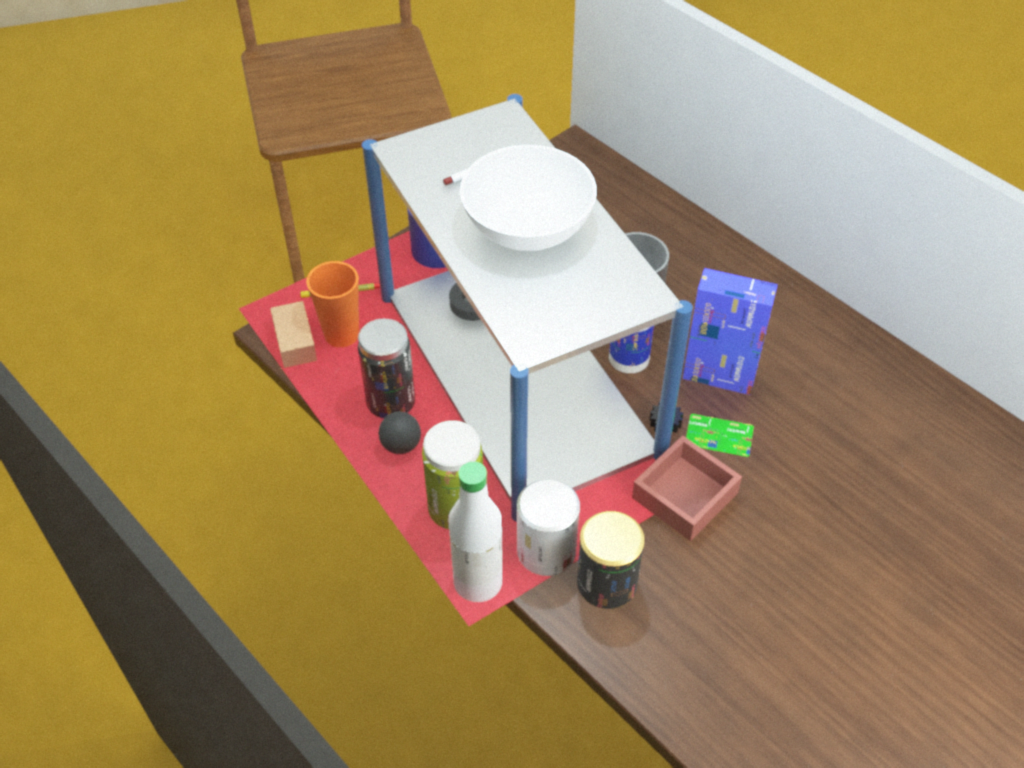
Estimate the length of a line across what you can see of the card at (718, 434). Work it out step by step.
True size ≈ 8.4 cm
Edge pixels: (688, 429), (750, 441)
Size in the image = √((750 - 688)² + (441 - 429)²) = 63 px
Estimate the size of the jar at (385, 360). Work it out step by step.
True size ≈ 13.1 cm
Edge pixels: (379, 319), (393, 412)
Size in the image = √((393 - 379)² + (412 - 319)²) = 94 px
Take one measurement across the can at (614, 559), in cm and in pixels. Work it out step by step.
True size ≈ 7.0 cm
Edge pixels: (579, 557), (640, 562)
Size in the image = √((640 - 579)² + (562 - 557)²) = 61 px
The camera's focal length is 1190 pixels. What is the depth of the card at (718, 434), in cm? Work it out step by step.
Depth = focal length × true size / size in the image = 1190 × 8.4 / 63 = 158.7 cm
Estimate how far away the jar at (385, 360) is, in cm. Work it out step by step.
Depth = focal length × true size / size in the image = 1190 × 13.1 / 94 = 165.8 cm
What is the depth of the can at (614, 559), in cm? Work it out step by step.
Depth = focal length × true size / size in the image = 1190 × 7.0 / 61 = 136.6 cm
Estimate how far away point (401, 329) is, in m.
1.550
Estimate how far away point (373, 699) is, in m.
2.314
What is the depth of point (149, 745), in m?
2.257
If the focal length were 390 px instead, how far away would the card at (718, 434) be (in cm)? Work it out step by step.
Depth = focal length × true size / size in the image = 390 × 8.4 / 63 = 52.0 cm
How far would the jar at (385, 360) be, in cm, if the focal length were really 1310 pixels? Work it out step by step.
Depth = focal length × true size / size in the image = 1310 × 13.1 / 94 = 182.6 cm
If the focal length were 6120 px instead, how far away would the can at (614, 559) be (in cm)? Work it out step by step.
Depth = focal length × true size / size in the image = 6120 × 7.0 / 61 = 702.3 cm
